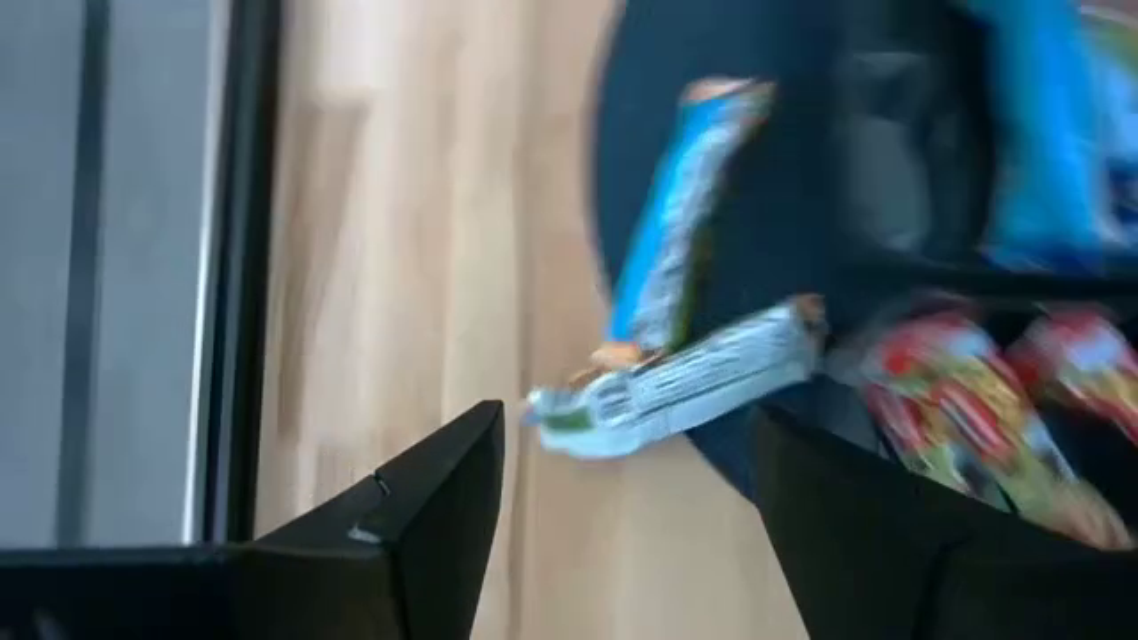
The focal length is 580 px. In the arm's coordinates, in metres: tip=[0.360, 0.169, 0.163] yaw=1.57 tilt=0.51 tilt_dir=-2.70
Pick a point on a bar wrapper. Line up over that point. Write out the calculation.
Bar wrapper: at (646, 393)
Going straight down, the gripper lands at: (672, 406)
Offset right in the image: about -0.010 m
Offset up in the image: about 0.004 m
Image right, in the arm's axes = (cos(yaw), sin(yaw)) = (cos(1.57), sin(1.57)) = (0.001, 1.000)
Image up, in the arm's axes = (-sin(yaw), cos(yaw)) = (-1.000, 0.001)
Move = offset right * image right + offset up * image up = -0.010 * (0.001, 1.000) + 0.004 * (-1.000, 0.001) = (-0.004, -0.010) m
Goal = tip + move = (0.360, 0.169) + (-0.004, -0.010) = (0.356, 0.159) m
Distance to move = sqrt((-0.004)^2 + (-0.010)^2) = 0.011 m
Lined up before the move (within 0.02 m)? 0.011 < 0.02, so yes
